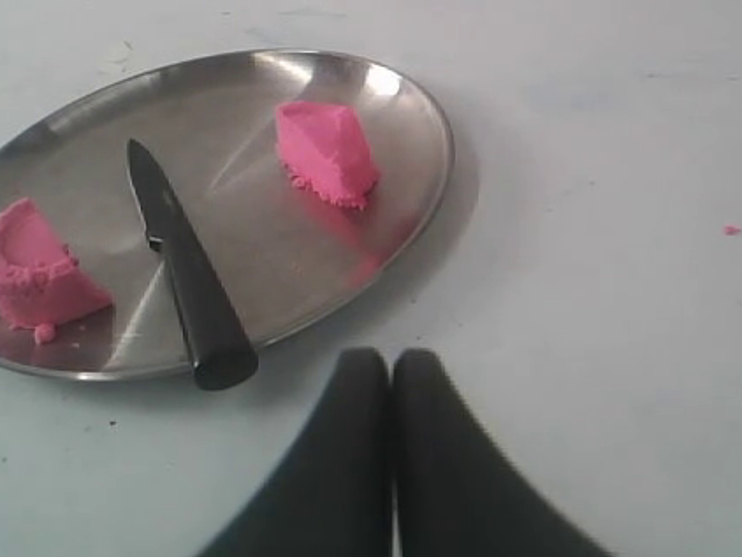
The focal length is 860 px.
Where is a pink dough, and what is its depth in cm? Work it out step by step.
Position in the image: (322, 143)
Opposite edges: (327, 104), (327, 201)
Apparent size = 201 − 104 = 97 px
True size ≈ 5.0 cm
Distance = focal length × true size ÷ apparent size = 860 × 5.0 ÷ 97 = 44.3 cm
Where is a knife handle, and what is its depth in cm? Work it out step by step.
Position in the image: (224, 357)
Opposite edges: (179, 322), (228, 299)
Apparent size = √((228 − 179)² + (322 − 299)²) = 54 px
True size ≈ 2.1 cm
Distance = focal length × true size ÷ apparent size = 860 × 2.1 ÷ 54 = 33.4 cm
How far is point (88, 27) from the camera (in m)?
0.670
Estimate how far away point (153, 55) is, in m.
0.609
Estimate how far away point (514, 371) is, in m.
0.324
